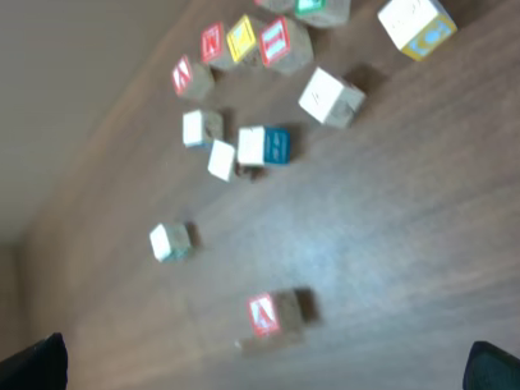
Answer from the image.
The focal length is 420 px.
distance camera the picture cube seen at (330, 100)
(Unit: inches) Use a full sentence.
Looking through the camera, the picture cube seen at (330, 100) is about 11.6in away.

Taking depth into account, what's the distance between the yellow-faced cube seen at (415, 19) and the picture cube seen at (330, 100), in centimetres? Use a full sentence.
distance from the yellow-faced cube seen at (415, 19) to the picture cube seen at (330, 100) is roughly 7.4cm

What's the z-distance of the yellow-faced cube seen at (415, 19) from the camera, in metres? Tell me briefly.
The yellow-faced cube seen at (415, 19) sits 0.248m from the camera.

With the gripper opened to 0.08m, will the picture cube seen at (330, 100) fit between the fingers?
Yes.

